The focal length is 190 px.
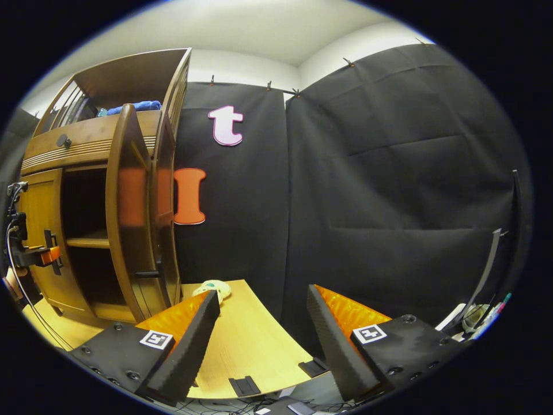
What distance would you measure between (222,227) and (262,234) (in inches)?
9.80

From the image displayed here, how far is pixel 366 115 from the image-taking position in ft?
2.232

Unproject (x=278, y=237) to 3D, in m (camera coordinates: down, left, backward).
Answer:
(0.211, -0.014, -1.121)

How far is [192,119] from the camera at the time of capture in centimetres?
88.2

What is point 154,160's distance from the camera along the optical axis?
1.192ft

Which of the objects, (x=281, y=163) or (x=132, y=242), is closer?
(x=132, y=242)

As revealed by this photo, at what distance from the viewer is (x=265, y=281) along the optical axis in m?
1.099

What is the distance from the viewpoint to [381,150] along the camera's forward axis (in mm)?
654

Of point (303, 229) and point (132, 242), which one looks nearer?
point (132, 242)

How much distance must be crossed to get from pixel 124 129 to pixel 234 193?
91.1cm

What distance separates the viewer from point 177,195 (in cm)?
86.5

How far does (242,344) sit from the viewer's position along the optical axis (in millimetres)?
431

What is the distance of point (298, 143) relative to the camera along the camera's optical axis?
1.108 metres

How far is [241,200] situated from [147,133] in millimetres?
726

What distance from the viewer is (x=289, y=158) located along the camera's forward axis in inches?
45.85

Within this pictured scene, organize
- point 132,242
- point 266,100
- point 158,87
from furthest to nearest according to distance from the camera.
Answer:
point 266,100
point 158,87
point 132,242

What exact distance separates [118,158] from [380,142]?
83.6cm

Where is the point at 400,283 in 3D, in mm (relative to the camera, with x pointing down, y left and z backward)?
(335, -507, -554)

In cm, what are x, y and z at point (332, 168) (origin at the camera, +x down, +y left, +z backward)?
(-22.4, -28.7, -89.6)

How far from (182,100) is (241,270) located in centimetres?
115.4

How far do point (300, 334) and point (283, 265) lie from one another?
575 mm

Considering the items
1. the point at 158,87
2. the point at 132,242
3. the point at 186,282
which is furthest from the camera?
the point at 186,282

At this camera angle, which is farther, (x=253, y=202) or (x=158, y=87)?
(x=253, y=202)
